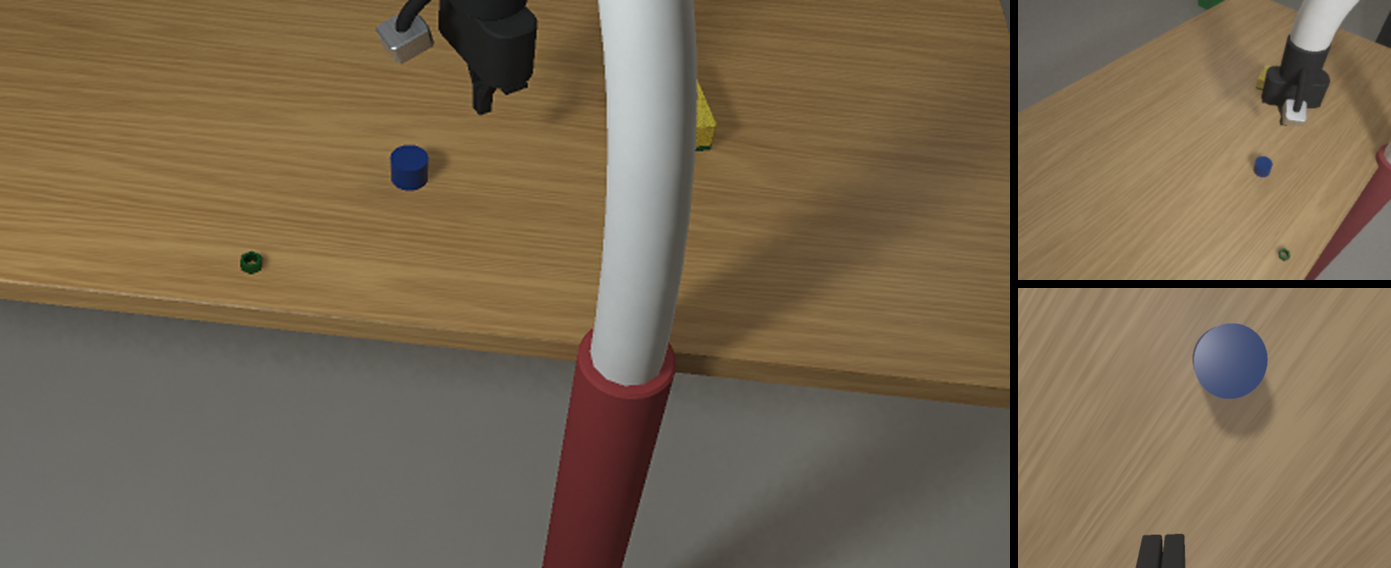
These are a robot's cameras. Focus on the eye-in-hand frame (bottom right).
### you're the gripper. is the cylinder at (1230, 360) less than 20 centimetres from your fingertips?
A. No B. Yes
B

